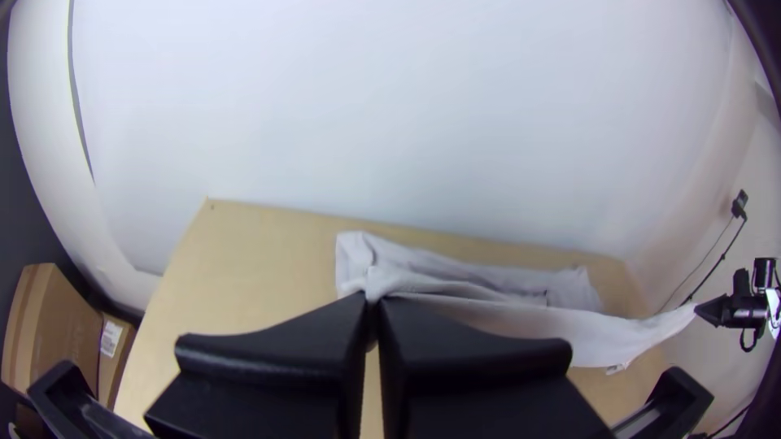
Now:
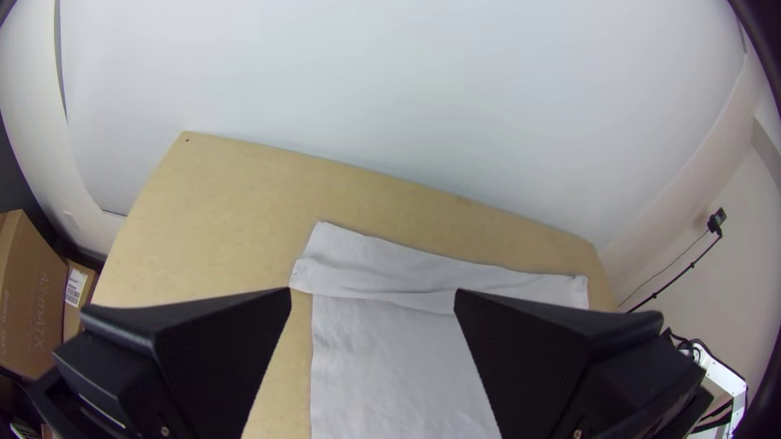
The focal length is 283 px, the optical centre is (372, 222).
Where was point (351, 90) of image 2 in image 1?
[361, 149]
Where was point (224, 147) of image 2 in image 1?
[248, 211]
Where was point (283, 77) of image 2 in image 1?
[295, 142]
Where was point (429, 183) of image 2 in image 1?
[449, 227]
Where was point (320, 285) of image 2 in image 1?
hidden
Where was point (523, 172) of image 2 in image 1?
[539, 203]
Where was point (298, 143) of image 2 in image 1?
[318, 203]
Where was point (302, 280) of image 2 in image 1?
hidden
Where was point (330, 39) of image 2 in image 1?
[333, 102]
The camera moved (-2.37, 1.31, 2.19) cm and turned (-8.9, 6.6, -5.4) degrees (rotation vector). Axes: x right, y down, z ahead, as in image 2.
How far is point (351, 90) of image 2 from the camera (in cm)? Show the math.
In image 1: (361, 149)
Lens distortion: too large to triangulate
Depth by eye: about 42.6 cm
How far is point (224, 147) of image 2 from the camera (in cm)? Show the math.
In image 1: (248, 211)
Lens distortion: too large to triangulate
Depth by eye: about 44.5 cm
